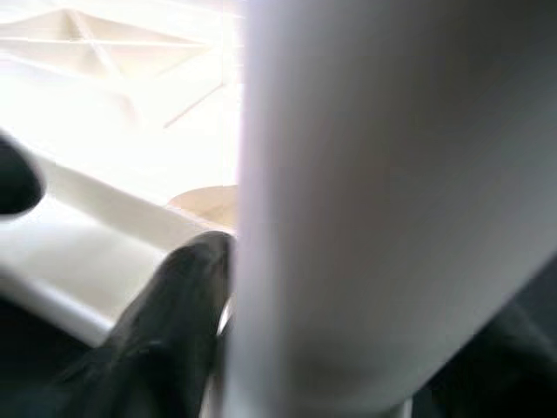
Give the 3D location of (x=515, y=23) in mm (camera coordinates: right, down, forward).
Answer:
(27, -21, 40)

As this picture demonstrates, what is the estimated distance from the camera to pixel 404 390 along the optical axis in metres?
0.063

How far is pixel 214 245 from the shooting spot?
0.077m

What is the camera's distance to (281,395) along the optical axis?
64 mm

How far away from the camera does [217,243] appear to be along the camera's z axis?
78 mm

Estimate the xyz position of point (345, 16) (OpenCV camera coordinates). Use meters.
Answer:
(0.008, -0.023, 0.043)

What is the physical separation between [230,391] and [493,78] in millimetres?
68

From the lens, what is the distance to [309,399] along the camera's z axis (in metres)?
0.062

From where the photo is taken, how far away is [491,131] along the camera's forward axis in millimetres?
47

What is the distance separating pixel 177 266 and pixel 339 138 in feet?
0.139

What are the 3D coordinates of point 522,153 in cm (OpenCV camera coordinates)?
(3.4, -0.7, 4.8)

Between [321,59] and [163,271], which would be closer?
[321,59]

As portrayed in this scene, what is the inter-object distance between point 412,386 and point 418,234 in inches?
1.16

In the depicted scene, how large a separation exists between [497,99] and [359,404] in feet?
0.176

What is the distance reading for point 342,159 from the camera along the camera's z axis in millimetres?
50

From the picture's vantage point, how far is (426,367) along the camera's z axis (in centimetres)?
6.2

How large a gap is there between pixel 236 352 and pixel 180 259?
0.022 meters

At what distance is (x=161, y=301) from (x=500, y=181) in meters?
0.058

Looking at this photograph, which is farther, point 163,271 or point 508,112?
point 163,271

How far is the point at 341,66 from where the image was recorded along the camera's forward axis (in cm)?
4.5
